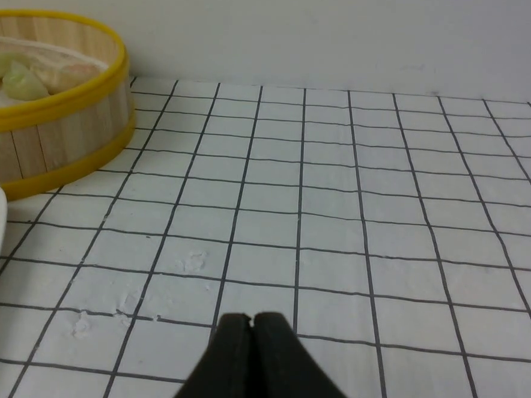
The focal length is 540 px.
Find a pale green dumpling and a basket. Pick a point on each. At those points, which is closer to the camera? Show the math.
Pale green dumpling: pixel (23, 87), depth: about 48.1 cm
Basket: pixel (32, 144), depth: about 40.3 cm
Compare the depths: 40.3 < 48.1
Answer: basket
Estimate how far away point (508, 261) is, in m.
0.367
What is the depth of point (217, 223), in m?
0.397
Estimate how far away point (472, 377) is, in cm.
29.0
